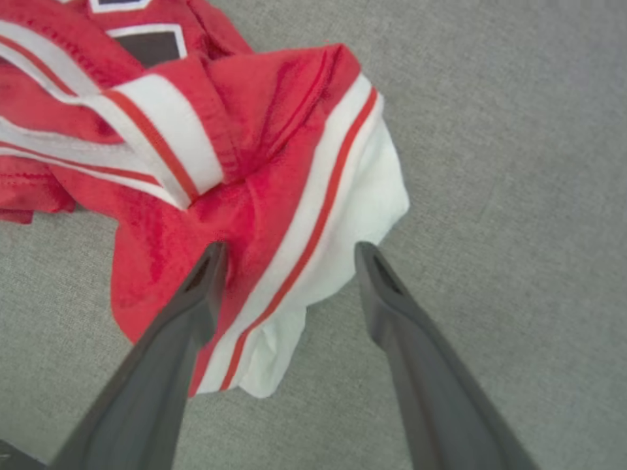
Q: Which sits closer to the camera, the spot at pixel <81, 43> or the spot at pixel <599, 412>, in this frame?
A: the spot at pixel <81, 43>
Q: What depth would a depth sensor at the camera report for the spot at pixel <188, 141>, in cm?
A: 8 centimetres
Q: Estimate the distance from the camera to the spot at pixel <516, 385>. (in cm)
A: 18 centimetres
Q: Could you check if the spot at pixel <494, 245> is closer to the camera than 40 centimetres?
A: yes
